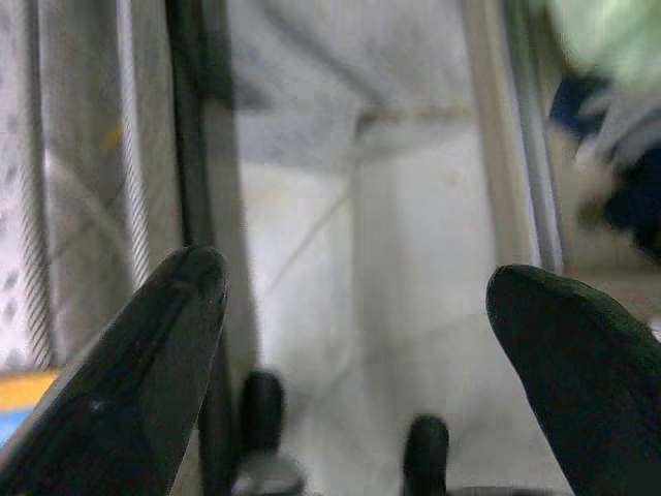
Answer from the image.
<question>Relative to point column 545, row 367, how far back does point column 434, row 342 sit?</question>
<answer>0.593 m</answer>
<question>Point column 362, row 163 nearer to the lens than point column 9, row 66? Reply YES or NO.</question>
<answer>NO</answer>
<question>what's the real distance point column 436, row 226 to point column 221, row 192</question>
<answer>0.347 m</answer>
<question>How much distance separates the camera from point column 221, row 192?</question>
<answer>0.655 m</answer>
<question>If I'm looking through this camera, how far away is point column 436, row 226?</question>
<answer>0.685 m</answer>
<question>Guess how far point column 493, row 147 is from the lens.</question>
<answer>0.689 m</answer>
<question>Please determine how far apart point column 362, row 163 and point column 9, row 66 are.</question>
<answer>0.496 m</answer>
